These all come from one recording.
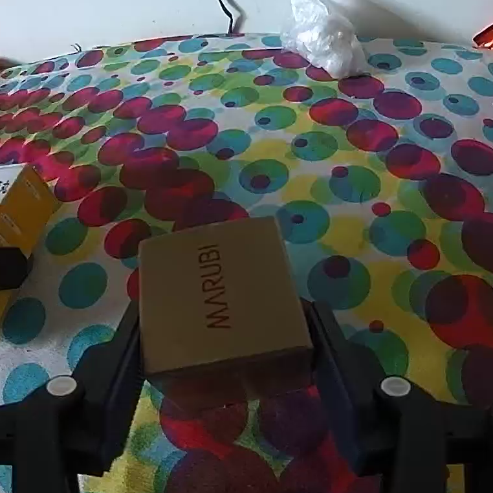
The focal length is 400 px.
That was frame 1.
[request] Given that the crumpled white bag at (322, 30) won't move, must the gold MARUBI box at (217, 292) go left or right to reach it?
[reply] right
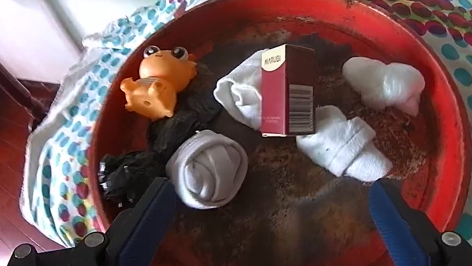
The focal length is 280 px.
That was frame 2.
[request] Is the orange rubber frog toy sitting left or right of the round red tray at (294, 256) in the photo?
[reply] left
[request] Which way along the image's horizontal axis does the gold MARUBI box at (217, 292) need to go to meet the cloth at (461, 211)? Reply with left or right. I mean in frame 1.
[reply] right
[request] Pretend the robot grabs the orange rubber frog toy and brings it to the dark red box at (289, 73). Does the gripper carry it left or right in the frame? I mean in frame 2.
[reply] right
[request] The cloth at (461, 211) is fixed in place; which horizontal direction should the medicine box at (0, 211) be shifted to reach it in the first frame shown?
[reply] right
